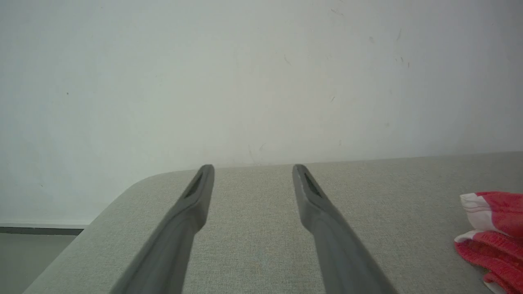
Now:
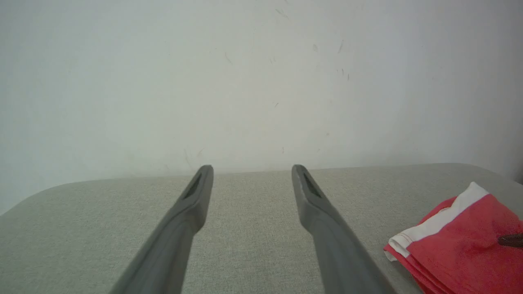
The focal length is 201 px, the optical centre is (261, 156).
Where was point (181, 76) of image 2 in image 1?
[247, 80]
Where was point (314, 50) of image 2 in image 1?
[370, 44]
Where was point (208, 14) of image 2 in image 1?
[269, 24]
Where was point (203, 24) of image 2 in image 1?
[265, 33]
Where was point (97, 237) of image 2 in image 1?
hidden
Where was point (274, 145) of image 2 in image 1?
[331, 139]
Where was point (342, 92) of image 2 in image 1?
[401, 82]
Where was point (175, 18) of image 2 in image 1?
[242, 32]
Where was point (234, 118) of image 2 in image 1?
[292, 114]
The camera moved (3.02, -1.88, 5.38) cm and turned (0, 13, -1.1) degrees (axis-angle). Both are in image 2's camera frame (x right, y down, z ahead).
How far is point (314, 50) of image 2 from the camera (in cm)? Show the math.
Same point in image 1: (370, 44)
Lens distortion: small
With the camera's turn undone = (370, 44) rotated by (0, -13, 1.1) degrees = (318, 55)
Disparity in y = 55 - 50 = 5 px, too small to triangulate
Depth ≈ 45.9 cm
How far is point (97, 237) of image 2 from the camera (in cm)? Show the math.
Same point in image 1: hidden, so can't triangulate
Depth ≈ 25.7 cm
